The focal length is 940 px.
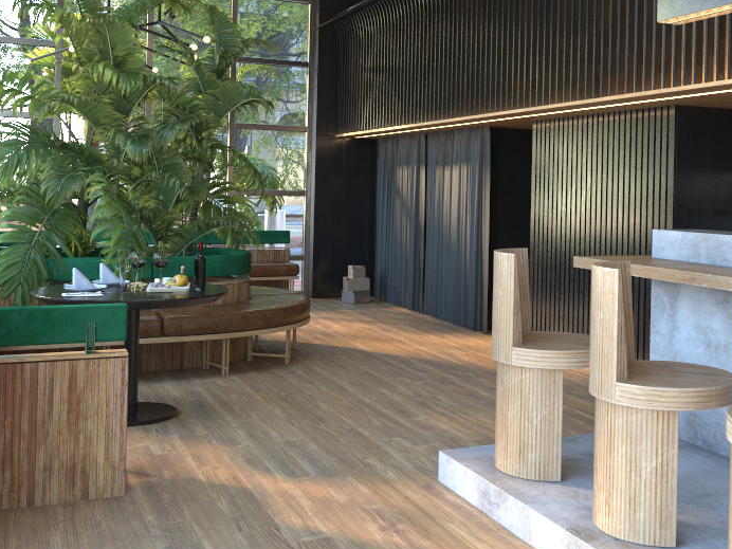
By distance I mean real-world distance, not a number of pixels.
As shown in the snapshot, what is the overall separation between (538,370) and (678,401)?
89 cm

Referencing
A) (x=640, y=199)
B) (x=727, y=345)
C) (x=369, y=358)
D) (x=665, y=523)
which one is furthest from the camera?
(x=369, y=358)

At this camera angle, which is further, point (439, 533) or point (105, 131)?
point (105, 131)

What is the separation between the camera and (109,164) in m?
7.75

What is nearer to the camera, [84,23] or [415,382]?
[415,382]

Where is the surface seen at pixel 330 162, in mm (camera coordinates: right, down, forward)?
(-444, -1414, 11908)

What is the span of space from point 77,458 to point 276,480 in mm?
881

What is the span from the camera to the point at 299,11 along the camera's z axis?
38.8ft

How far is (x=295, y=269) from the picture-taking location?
11.4m

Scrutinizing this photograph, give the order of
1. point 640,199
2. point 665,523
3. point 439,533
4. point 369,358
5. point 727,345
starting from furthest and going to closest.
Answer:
1. point 369,358
2. point 640,199
3. point 727,345
4. point 439,533
5. point 665,523

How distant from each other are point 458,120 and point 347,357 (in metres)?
2.36

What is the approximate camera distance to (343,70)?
11729mm

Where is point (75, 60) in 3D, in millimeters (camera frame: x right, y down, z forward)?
(-2230, -1661, 7493)

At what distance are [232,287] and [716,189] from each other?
12.4 feet

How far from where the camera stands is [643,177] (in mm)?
6708

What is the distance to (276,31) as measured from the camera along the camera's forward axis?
463 inches

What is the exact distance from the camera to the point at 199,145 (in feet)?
26.3

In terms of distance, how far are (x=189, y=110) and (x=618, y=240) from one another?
375 centimetres

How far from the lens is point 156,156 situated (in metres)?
8.04

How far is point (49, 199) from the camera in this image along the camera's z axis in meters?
7.33

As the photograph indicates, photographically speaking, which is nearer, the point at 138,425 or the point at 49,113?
the point at 138,425

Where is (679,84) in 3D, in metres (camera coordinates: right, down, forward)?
(1.93, -1.17, 5.57)

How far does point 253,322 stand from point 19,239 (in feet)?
5.53
